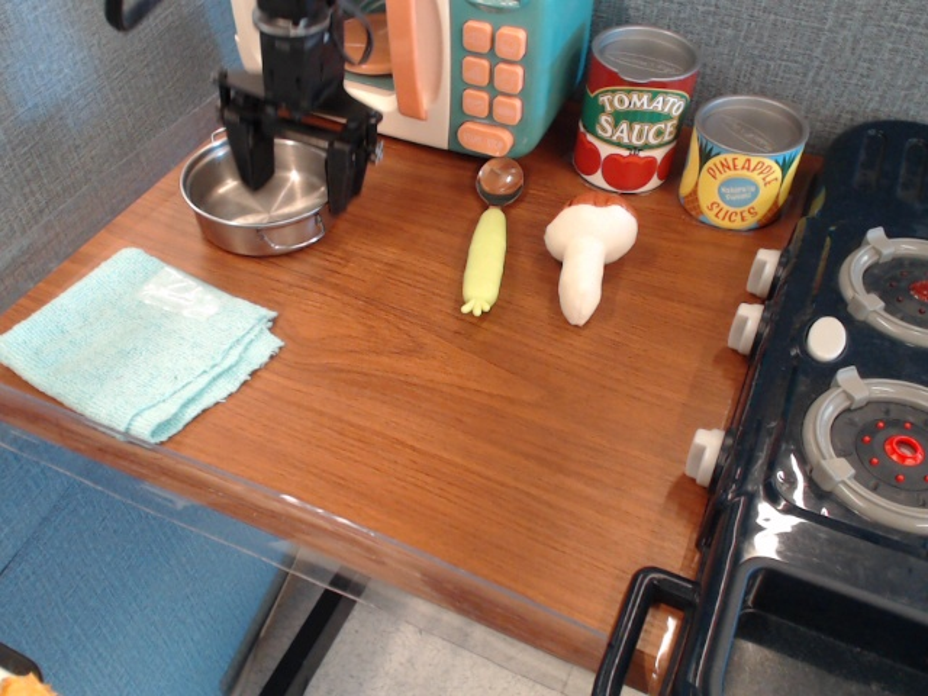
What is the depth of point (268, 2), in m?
0.45
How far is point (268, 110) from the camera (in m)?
0.53
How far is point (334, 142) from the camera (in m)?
0.49
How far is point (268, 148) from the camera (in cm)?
53.8
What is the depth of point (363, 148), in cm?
49.5
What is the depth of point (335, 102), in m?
0.49
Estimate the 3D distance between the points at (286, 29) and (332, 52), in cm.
4.3
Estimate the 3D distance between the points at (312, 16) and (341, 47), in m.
0.04
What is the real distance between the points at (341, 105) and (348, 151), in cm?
2.7
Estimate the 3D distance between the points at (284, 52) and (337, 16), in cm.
4.0
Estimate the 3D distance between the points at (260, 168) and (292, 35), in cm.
10.4
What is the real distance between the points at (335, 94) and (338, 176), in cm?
4.6
